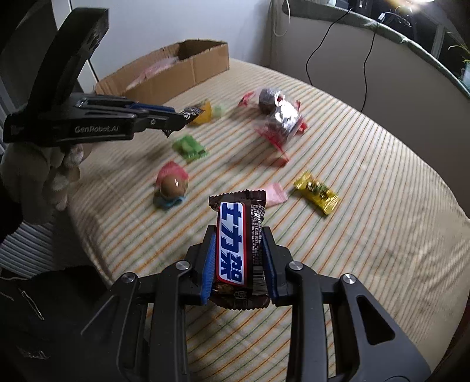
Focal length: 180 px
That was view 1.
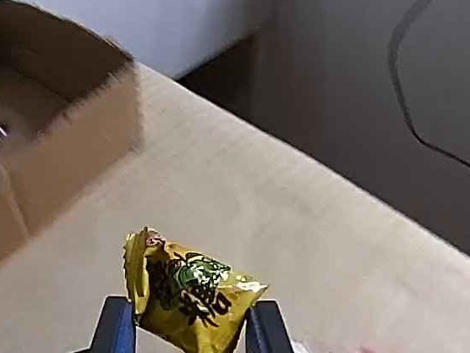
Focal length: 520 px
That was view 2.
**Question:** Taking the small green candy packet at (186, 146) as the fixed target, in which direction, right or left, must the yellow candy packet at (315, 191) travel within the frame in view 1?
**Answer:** left

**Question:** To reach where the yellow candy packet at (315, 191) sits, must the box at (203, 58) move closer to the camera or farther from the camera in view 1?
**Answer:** closer

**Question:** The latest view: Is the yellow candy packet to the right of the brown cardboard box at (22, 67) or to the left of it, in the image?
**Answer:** right

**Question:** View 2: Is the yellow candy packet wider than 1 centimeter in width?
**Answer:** yes

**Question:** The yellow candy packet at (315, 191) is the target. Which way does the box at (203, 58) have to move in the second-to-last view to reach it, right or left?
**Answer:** right

